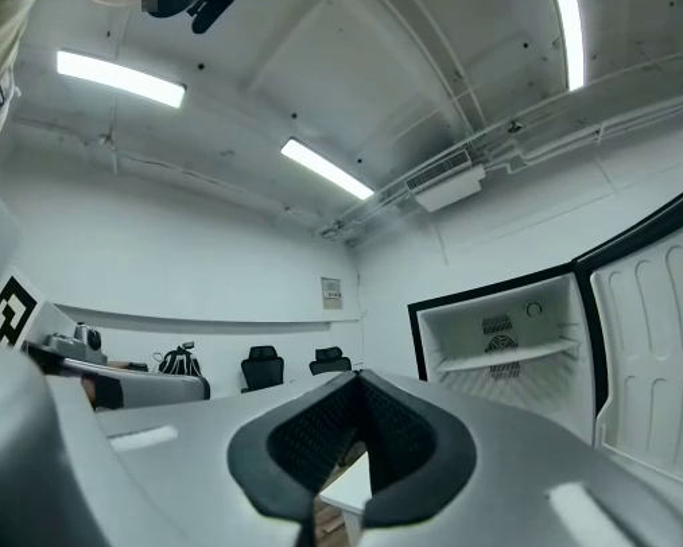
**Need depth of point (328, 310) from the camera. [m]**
About 3.36m

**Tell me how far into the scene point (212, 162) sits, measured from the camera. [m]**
About 2.21m

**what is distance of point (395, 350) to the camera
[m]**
About 3.21m

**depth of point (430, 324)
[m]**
About 0.52m

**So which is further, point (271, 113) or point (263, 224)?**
Point (263, 224)

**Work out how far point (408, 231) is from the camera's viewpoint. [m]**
About 3.28m

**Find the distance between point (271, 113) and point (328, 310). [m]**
About 2.83m

